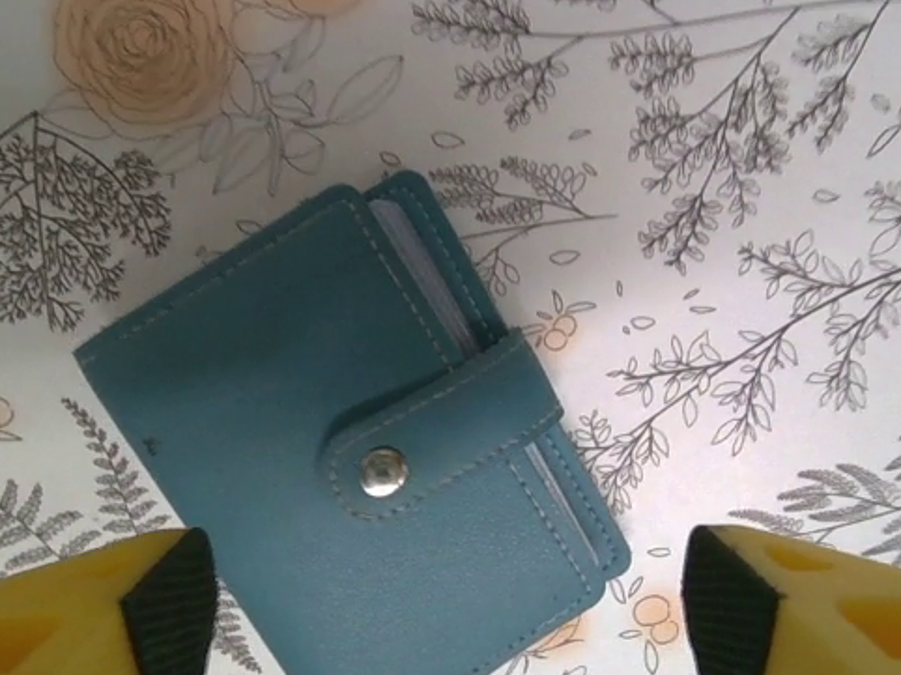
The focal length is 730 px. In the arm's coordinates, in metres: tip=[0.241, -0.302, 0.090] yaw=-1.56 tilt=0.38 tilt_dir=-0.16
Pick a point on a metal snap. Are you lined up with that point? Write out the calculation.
Metal snap: at (382, 473)
Going straight down, the gripper lands at: (428, 449)
Offset right in the picture: about -0.009 m
Offset up in the picture: about -0.004 m
Picture right, in the arm's axes = (cos(yaw), sin(yaw)) = (cos(-1.56), sin(-1.56)) = (0.011, -1.000)
Picture up, in the arm's axes = (-sin(yaw), cos(yaw)) = (1.000, 0.011)
Move = offset right * picture right + offset up * picture up = -0.009 * (0.011, -1.000) + (-0.004) * (1.000, 0.011) = (-0.004, 0.009) m
New position = tip + move = (0.241, -0.302) + (-0.004, 0.009) = (0.237, -0.293) m
Length of the move = sqrt((-0.004)^2 + 0.009^2) = 0.010 m
Lined up (within 0.02 m)? 0.010 < 0.02, so yes
